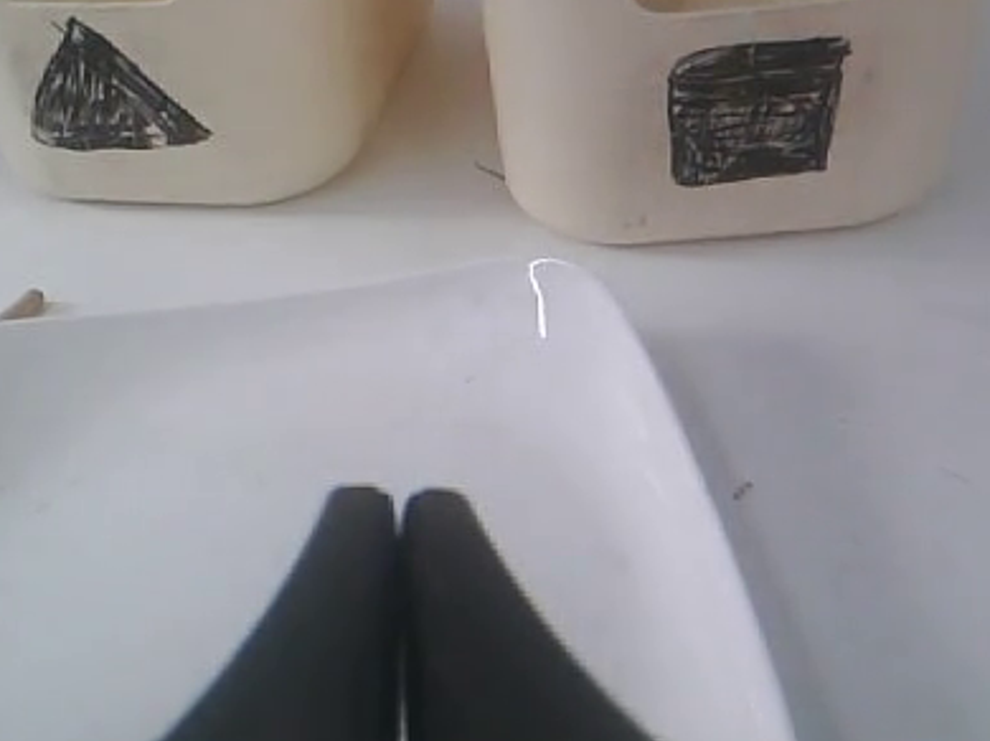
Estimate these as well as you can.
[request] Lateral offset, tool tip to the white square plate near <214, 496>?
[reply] left: 4.5 cm
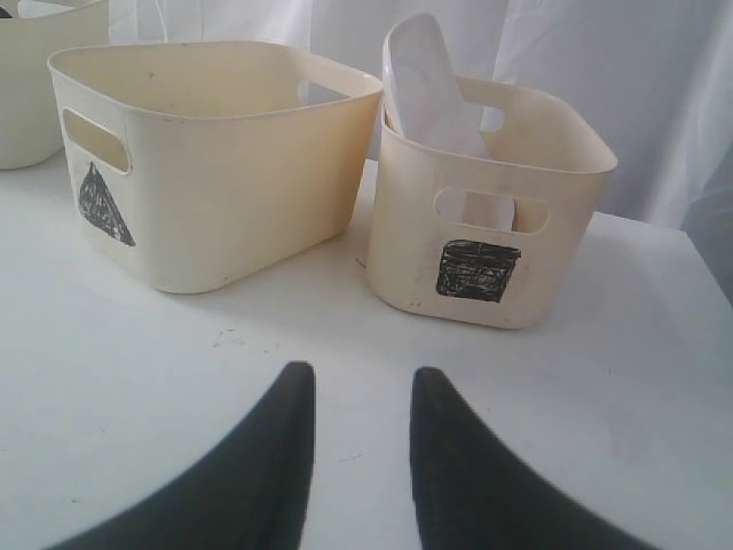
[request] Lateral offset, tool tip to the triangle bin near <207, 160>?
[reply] left: 10.2 cm
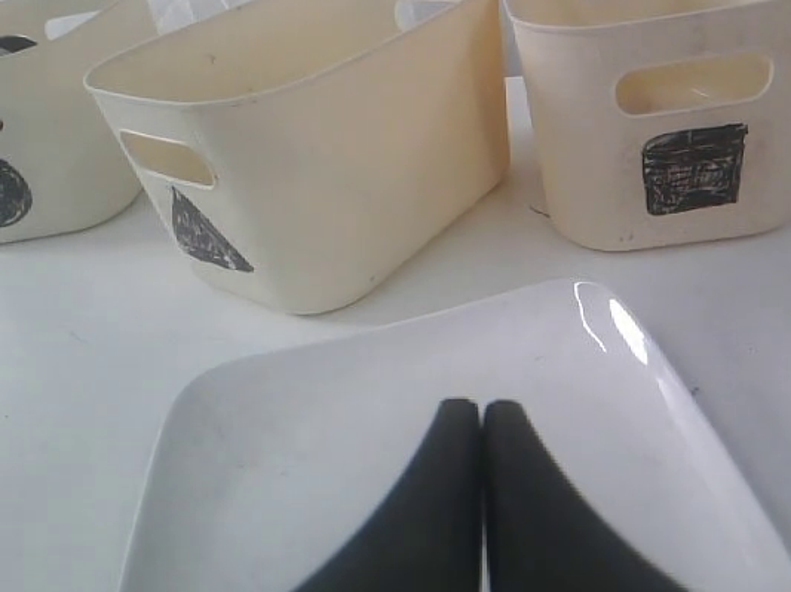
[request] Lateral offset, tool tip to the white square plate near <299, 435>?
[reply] left: 8.7 cm
